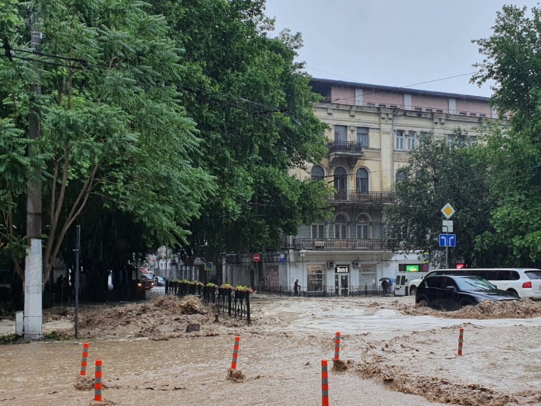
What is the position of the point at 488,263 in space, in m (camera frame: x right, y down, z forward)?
(14.24, 3.95, 41.82)

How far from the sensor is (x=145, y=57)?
1899 cm

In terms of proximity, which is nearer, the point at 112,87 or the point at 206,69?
the point at 112,87

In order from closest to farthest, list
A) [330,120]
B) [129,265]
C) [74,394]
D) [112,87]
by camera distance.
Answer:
[74,394], [112,87], [129,265], [330,120]

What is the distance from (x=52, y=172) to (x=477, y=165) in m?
29.7

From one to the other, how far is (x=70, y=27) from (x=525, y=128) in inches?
1125

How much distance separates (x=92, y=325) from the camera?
21419mm

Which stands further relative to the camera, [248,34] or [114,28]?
[248,34]

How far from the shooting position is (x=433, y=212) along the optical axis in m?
42.1

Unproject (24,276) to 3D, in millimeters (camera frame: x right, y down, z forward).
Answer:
(-6794, 2033, 18326)

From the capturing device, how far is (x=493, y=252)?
41.4m

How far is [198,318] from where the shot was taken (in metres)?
21.6

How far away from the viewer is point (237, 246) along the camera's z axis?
36.6m

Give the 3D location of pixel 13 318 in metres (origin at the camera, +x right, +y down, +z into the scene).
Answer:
(-9.50, 4.29, 24.51)

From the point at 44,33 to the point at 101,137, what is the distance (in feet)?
11.0

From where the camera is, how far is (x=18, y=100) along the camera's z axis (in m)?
17.1

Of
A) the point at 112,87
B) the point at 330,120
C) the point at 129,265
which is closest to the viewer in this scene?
the point at 112,87

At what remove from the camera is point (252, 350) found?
50.0ft

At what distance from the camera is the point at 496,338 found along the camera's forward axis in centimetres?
1572

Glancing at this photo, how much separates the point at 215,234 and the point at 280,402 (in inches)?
985

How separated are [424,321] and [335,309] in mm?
8587

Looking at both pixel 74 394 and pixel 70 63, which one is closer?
pixel 74 394

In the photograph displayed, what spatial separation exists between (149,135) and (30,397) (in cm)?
927
